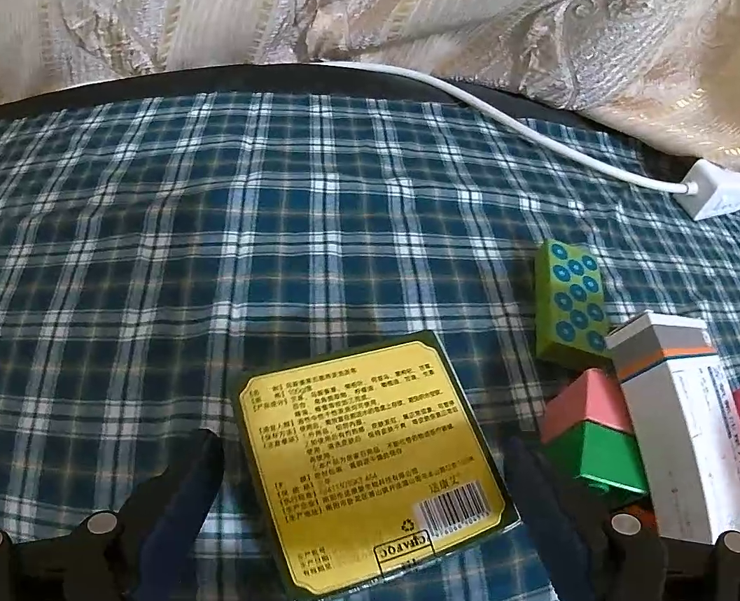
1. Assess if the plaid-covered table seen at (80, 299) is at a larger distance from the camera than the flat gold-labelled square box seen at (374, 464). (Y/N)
Y
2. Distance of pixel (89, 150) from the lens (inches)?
8.1in
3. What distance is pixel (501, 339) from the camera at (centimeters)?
17.3cm
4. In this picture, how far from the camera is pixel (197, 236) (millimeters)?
178mm
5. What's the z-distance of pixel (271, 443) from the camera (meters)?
0.104m
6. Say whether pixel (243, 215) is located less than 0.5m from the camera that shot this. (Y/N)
Y
